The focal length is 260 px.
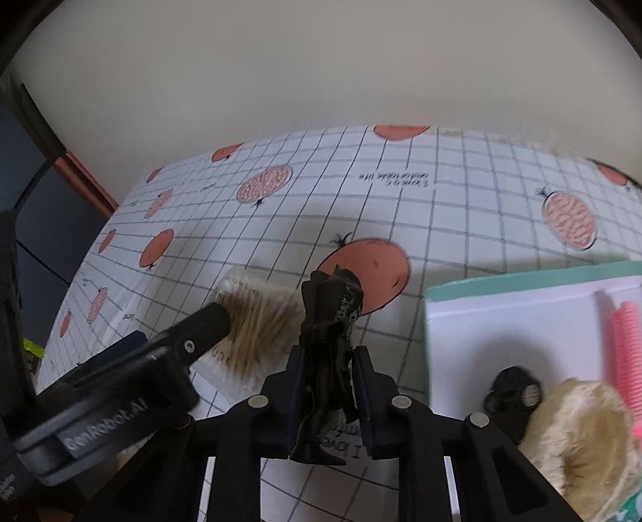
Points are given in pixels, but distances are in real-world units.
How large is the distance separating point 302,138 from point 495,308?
31.3 centimetres

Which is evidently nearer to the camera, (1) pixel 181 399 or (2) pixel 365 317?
(1) pixel 181 399

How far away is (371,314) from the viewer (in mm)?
160

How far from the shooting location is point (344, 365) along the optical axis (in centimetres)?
10.4

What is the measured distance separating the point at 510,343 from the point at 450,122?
0.932 feet

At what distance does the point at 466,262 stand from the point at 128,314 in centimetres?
35.9

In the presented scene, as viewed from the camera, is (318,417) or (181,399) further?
(318,417)

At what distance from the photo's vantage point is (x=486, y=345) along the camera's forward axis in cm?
12.1

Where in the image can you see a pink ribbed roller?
(627, 349)

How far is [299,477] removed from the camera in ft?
0.37

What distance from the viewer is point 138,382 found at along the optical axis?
5.6 centimetres

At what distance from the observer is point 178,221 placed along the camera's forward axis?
32.4 centimetres

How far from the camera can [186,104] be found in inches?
16.31

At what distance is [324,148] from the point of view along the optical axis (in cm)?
29.7

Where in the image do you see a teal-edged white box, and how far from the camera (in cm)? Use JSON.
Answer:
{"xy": [510, 324], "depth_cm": 12.1}

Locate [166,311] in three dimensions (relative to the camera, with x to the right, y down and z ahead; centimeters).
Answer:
(-15.9, 4.9, 22.8)

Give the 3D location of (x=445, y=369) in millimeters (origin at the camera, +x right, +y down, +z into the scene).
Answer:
(69, 59, 122)

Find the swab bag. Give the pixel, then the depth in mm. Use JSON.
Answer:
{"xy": [259, 324], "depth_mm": 147}

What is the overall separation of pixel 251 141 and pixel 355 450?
43.0 centimetres

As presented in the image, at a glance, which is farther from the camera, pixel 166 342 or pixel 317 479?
pixel 317 479
